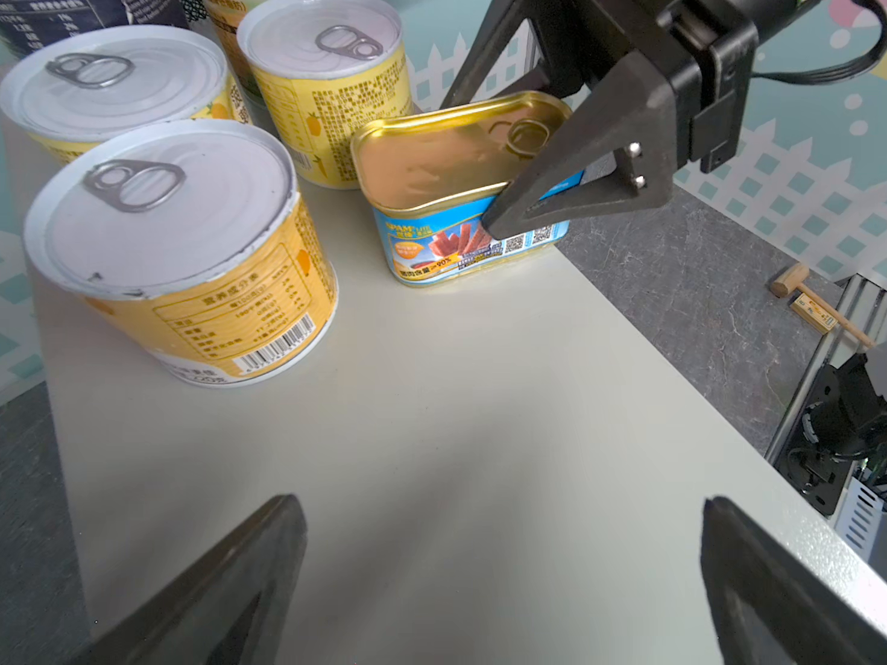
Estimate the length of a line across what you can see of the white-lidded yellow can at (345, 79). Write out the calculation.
Physical size ~ 6.8 cm
Opposite edges: (270, 113), (404, 53)
Size in pixels = sqrt((404 - 270)**2 + (113 - 53)**2) = 147 px
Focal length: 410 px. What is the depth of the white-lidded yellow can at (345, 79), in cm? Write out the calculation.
Depth = focal length * physical size / size in pixels = 410 * 6.8 / 147 = 19.0 cm
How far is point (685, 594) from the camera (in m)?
0.135
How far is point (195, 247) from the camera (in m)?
0.123
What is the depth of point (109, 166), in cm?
13.7
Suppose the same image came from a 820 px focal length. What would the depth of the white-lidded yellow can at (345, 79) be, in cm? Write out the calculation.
Depth = focal length * physical size / size in pixels = 820 * 6.8 / 147 = 37.9 cm
